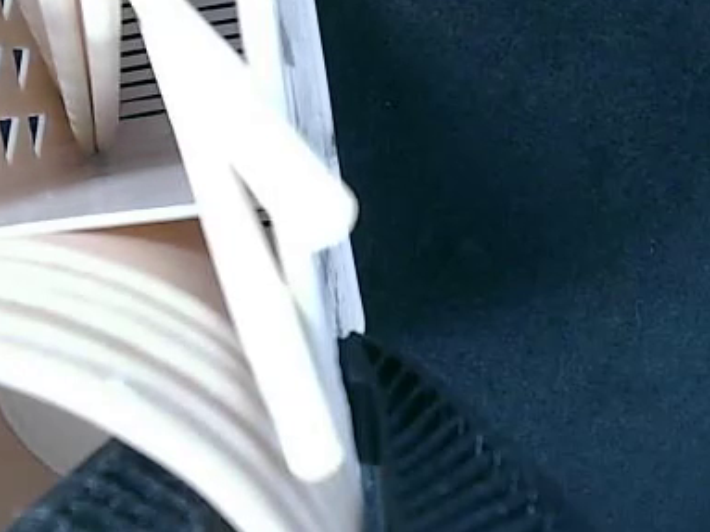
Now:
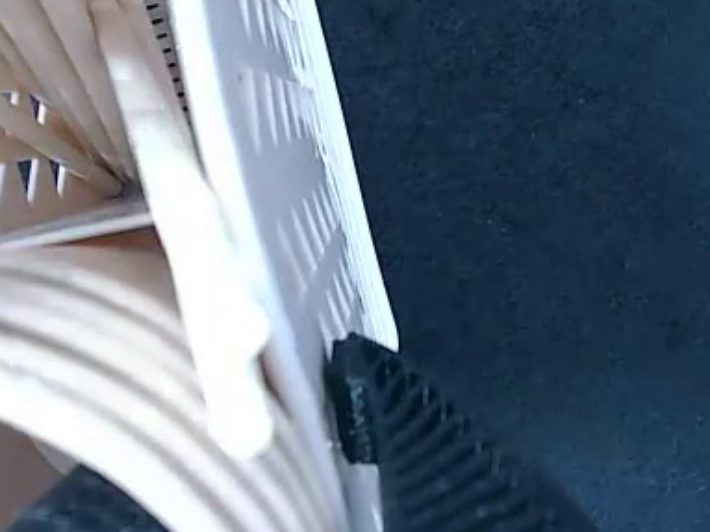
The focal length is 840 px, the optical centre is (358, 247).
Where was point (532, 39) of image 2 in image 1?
out of view
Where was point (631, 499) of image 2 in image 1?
[601, 342]
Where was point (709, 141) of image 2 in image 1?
out of view
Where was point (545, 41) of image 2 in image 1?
out of view
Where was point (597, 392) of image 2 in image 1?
[532, 244]
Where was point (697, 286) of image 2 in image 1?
[603, 107]
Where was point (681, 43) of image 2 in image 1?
out of view
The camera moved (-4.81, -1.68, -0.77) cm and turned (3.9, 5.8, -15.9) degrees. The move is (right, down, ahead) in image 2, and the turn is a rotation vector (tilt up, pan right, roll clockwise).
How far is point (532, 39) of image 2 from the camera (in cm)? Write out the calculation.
Match in image 1: out of view, so can't triangulate
Depth ≈ 22.4 cm
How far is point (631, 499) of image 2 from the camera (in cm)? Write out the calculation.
Match in image 1: (601, 342)
Lens distortion: small
With the camera's turn undone = (601, 342) rotated by (-3.9, -5.8, 15.9) degrees = (472, 448)
Parallax in x = 472 - 631 = -159 px
Pixels from centre = 472 - 358 = 114 px
Depth = (focal length × move right - pixels from centre × move ahead) / parallax = (840 × (-4.81) - 114 × (-0.77)) / (-159) = (-4040.4 - (-87.78)) / (-159) = -3952.62 / (-159) = 24.9 cm
